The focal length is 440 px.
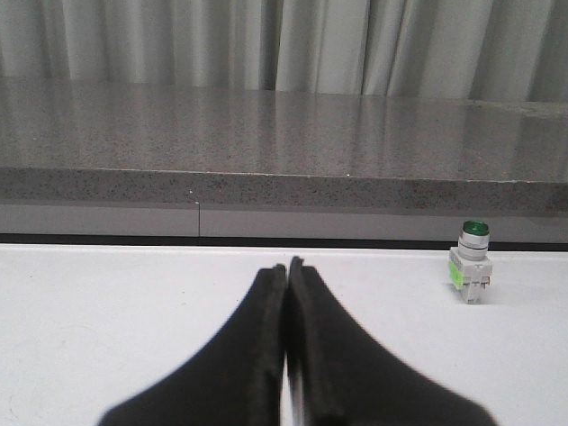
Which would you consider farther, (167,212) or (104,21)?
(104,21)

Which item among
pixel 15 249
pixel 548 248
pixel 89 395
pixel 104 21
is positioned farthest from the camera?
pixel 104 21

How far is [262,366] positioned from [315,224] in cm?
47.9

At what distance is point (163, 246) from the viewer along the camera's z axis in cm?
53.9

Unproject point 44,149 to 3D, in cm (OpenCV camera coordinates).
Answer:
(-29.3, -7.7, 54.4)

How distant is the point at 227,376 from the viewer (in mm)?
70

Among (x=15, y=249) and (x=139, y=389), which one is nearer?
(x=139, y=389)

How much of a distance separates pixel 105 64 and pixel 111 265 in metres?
0.76

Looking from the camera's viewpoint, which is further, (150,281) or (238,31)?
(238,31)

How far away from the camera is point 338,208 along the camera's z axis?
1.749 ft

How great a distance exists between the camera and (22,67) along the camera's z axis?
104.3 centimetres

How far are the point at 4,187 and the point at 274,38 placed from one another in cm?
74.4

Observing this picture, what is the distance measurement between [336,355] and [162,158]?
0.50 meters

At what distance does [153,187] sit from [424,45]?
35.03 inches

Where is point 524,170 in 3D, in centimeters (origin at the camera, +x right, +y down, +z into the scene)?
(30.8, -5.4, 56.7)

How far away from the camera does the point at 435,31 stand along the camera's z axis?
3.616 ft

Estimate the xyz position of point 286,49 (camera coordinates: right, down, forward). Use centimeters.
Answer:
(0.6, -39.1, 104.1)

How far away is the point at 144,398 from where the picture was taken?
0.210 ft

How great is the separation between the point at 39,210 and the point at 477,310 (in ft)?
1.62

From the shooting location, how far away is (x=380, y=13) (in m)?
1.02

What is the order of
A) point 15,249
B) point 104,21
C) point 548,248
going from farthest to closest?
point 104,21 > point 548,248 > point 15,249

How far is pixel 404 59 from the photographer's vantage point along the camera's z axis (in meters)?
1.08

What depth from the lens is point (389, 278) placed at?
1.627 feet
